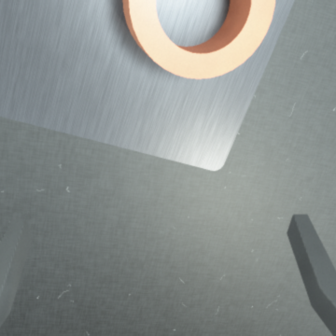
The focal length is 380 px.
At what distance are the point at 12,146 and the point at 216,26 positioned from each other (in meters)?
0.220

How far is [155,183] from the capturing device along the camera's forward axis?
1.305 feet

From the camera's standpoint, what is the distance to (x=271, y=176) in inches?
16.70

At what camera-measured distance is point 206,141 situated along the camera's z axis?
38.9 centimetres

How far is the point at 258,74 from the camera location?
0.370m

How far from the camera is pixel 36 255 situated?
405 millimetres

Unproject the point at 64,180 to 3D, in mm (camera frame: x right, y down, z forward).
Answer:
(-104, 13, 376)

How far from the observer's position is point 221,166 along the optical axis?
0.405 metres

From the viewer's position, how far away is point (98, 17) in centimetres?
31.9

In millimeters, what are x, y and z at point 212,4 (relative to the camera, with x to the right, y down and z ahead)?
(39, -145, 334)

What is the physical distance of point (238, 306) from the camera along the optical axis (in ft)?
1.640

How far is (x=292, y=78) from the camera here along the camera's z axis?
14.96 inches

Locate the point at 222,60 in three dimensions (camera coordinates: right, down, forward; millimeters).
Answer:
(45, -88, 307)
